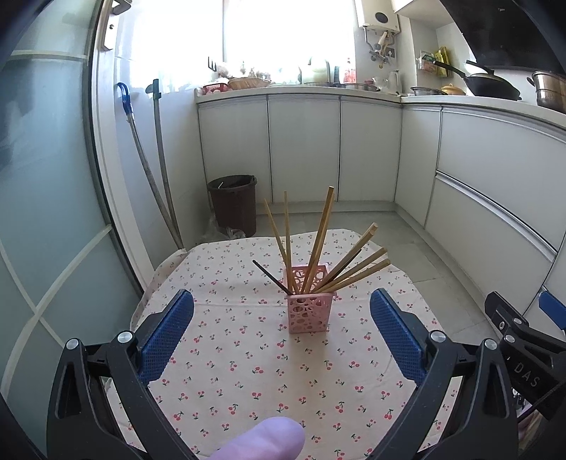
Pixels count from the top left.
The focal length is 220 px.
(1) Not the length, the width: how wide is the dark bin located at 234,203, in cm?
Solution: Approximately 22.1 centimetres
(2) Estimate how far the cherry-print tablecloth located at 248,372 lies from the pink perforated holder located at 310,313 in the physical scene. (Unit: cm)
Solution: Approximately 13.8 centimetres
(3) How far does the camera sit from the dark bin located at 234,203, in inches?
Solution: Approximately 40.5 inches
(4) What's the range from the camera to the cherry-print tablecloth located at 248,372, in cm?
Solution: Approximately 28.8 centimetres
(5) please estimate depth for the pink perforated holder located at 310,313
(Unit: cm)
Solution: Approximately 32.6 centimetres
